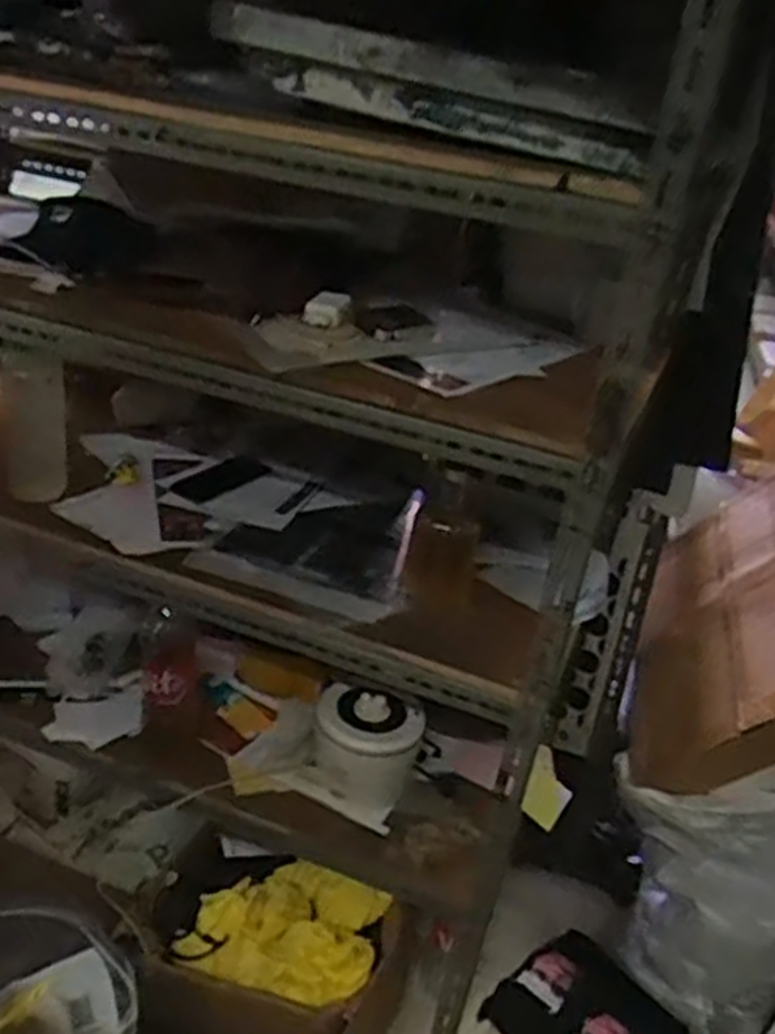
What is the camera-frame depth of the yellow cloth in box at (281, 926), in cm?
152.2
